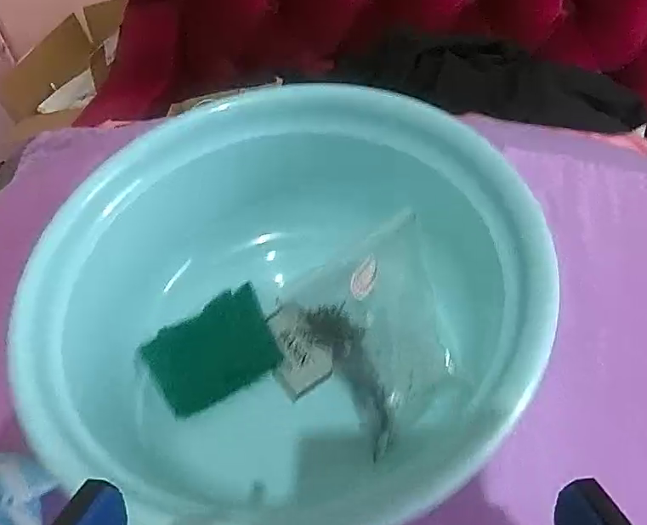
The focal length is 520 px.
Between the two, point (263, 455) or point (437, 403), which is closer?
point (437, 403)

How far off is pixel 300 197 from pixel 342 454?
16.8 cm

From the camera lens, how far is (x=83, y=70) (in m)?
1.205

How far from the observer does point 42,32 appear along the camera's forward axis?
123.6cm

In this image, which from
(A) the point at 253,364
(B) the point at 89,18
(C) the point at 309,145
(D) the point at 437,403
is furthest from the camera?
(B) the point at 89,18

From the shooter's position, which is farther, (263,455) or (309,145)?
(309,145)

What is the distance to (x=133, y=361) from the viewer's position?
0.305m

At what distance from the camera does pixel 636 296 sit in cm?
29.6

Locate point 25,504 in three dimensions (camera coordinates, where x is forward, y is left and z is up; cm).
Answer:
(24.2, 17.5, -13.2)

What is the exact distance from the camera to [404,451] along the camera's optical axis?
0.811ft

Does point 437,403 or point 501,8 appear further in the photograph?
point 501,8

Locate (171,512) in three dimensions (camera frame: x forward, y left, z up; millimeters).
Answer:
(171, 58, -91)

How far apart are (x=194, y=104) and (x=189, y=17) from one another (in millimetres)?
200

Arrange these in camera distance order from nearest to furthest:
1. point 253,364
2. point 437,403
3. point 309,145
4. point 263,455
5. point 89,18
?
point 437,403
point 263,455
point 253,364
point 309,145
point 89,18

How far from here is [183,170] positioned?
325mm

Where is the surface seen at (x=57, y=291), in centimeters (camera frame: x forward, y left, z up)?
(26.1, 14.6, -1.2)

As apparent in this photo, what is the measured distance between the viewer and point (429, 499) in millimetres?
161

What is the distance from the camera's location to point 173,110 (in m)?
0.965

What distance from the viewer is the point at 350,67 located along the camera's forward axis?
81.6cm

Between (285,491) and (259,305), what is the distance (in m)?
0.115

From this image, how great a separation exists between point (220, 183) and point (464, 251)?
162 mm

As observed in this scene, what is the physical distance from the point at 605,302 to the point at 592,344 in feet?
0.111

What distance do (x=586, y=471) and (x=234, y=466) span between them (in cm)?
19.3
